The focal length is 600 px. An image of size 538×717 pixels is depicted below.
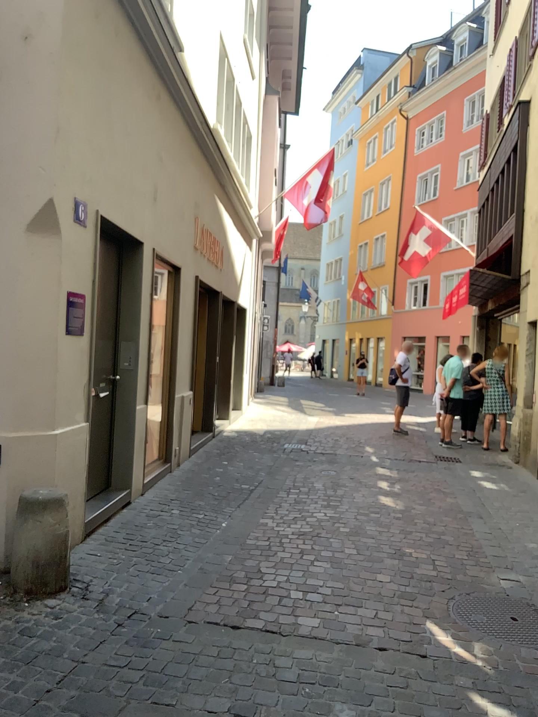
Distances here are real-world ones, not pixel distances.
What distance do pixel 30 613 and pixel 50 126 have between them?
2756mm

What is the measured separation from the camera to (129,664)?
2.70 m

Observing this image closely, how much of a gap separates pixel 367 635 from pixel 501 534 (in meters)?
2.38

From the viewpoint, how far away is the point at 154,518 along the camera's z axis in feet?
16.1

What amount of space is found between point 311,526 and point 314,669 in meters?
2.21

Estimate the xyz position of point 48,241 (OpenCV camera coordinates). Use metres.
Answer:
(-1.37, -0.71, 3.70)

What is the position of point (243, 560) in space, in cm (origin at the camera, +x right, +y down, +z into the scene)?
(-18, 138, 407)

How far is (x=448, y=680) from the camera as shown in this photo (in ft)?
8.91

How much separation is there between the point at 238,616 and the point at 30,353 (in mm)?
1960

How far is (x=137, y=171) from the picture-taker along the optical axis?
4.99 m

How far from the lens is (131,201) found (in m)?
4.91

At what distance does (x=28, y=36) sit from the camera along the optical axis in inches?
140

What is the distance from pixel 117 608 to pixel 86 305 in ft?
6.47

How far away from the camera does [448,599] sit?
364 centimetres

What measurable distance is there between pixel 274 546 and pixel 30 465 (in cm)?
182

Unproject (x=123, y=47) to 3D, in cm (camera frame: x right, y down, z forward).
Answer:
(-113, -237, 461)

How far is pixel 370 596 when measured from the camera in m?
3.59

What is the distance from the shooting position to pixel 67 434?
3930 mm
